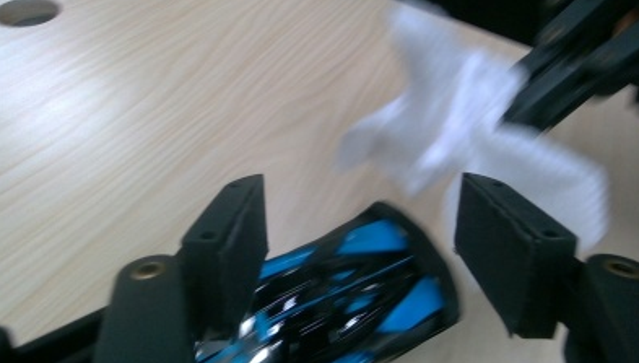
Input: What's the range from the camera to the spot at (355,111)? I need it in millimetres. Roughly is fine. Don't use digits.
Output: Two hundred seventy-three millimetres.
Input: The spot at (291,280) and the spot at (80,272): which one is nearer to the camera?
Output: The spot at (291,280).
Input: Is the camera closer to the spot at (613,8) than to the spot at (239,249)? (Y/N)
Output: N.
